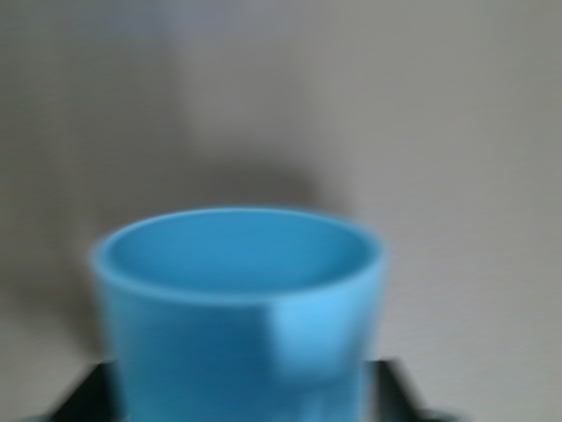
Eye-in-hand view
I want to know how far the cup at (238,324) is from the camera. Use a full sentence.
The camera sees the cup at (238,324) at a depth of 4.0 inches.
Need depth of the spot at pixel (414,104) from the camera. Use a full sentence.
Seen from the camera, the spot at pixel (414,104) lies at a depth of 6.5 inches.
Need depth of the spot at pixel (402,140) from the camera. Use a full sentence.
The distance between the lens and the spot at pixel (402,140) is 6.6 inches.
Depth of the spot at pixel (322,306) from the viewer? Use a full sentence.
The camera depth at the spot at pixel (322,306) is 4.4 inches.
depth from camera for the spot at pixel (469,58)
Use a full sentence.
The z-distance from the camera to the spot at pixel (469,58) is 6.6 inches.
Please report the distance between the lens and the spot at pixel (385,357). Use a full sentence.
The spot at pixel (385,357) lies at roughly 7.1 inches from the camera.
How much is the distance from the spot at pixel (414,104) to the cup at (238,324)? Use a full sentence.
A straight line from the spot at pixel (414,104) to the cup at (238,324) would be 4.4 inches long.
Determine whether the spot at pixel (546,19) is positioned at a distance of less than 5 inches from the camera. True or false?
False.
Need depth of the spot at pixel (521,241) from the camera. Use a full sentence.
The camera is separated from the spot at pixel (521,241) by 7.1 inches.
